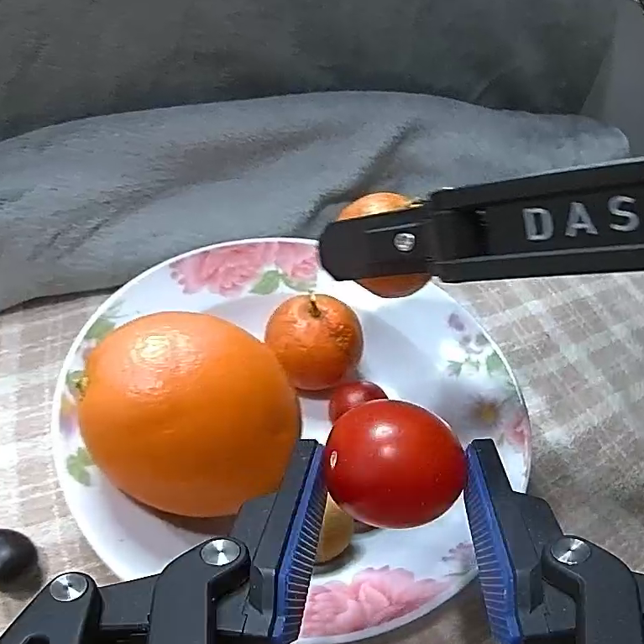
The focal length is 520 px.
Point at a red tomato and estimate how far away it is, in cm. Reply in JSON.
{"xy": [394, 463], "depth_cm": 10.6}
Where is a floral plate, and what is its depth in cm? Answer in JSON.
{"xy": [489, 352], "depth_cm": 22.1}
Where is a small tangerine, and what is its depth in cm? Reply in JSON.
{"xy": [314, 343], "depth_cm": 20.1}
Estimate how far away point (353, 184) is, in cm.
29.3
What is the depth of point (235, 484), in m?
0.143
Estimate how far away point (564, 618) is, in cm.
6.7
